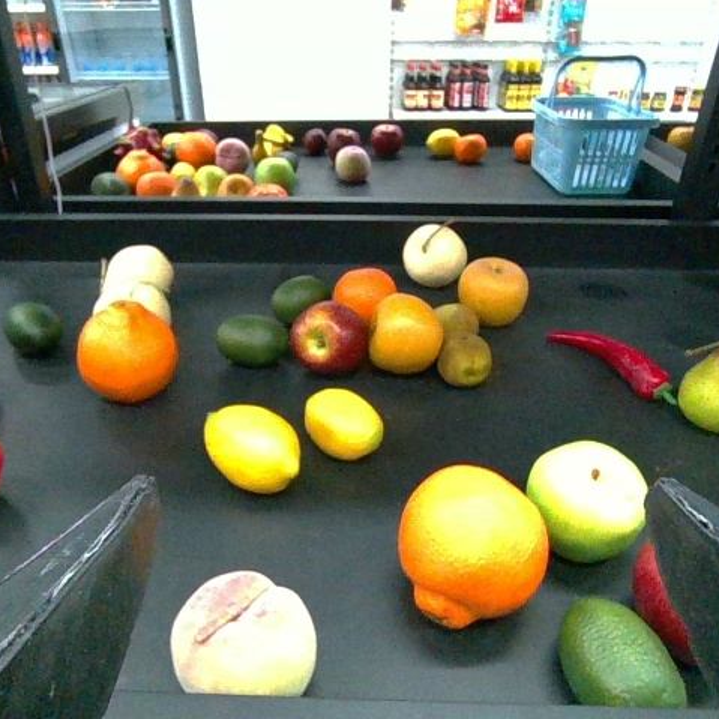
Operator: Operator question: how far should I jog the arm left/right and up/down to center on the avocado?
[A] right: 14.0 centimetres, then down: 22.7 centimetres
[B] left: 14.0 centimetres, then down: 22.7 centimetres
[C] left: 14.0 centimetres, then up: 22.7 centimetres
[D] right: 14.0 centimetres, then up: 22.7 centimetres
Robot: [A] right: 14.0 centimetres, then down: 22.7 centimetres
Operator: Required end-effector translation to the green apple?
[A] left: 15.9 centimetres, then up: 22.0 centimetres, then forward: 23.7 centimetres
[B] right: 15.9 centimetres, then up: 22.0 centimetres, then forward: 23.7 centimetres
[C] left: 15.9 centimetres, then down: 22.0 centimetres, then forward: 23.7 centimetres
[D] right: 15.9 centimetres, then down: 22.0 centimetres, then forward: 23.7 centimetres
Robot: [D] right: 15.9 centimetres, then down: 22.0 centimetres, then forward: 23.7 centimetres
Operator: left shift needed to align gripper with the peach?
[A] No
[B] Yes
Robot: [B] Yes
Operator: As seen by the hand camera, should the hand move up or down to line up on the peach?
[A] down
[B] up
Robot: [A] down
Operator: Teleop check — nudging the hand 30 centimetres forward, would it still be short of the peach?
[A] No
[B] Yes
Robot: [A] No
